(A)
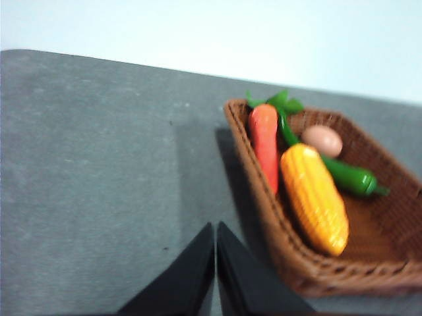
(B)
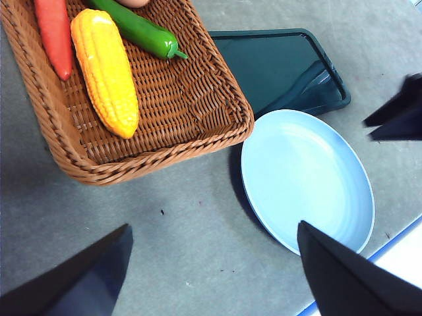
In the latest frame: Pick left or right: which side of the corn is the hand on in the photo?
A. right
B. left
A. right
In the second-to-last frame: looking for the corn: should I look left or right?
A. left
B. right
B. right
